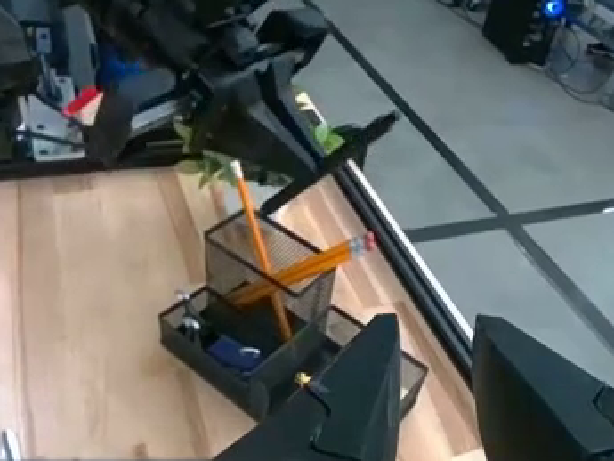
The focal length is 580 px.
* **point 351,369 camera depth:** 3 in.
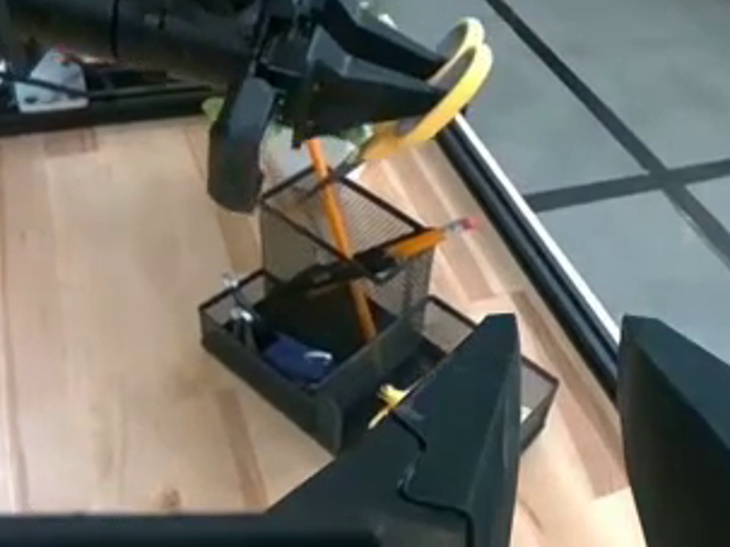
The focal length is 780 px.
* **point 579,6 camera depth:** 112 in.
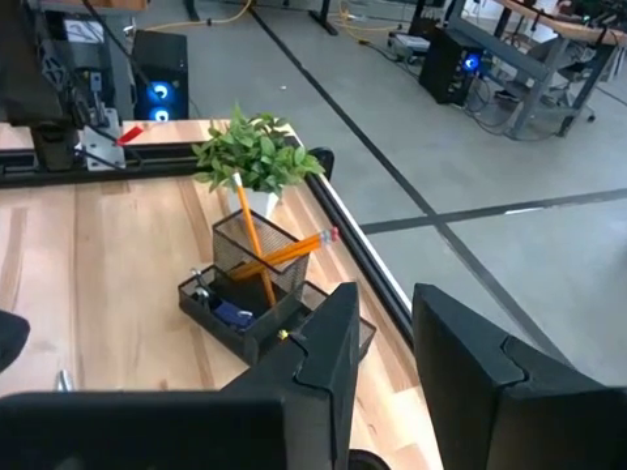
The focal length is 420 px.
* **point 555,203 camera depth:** 96 in.
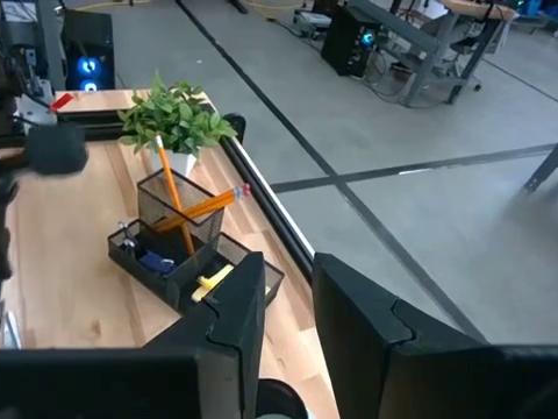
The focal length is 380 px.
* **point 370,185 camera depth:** 89 in.
